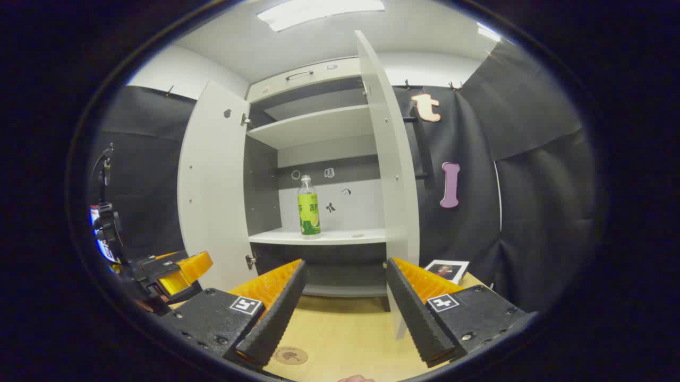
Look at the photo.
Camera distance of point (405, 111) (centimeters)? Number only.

88.1

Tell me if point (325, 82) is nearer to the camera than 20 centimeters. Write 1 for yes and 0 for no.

0

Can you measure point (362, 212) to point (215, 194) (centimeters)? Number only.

55.8

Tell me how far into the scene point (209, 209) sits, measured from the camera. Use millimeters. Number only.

379

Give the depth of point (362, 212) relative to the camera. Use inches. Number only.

27.8

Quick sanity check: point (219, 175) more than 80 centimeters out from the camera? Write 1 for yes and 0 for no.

0

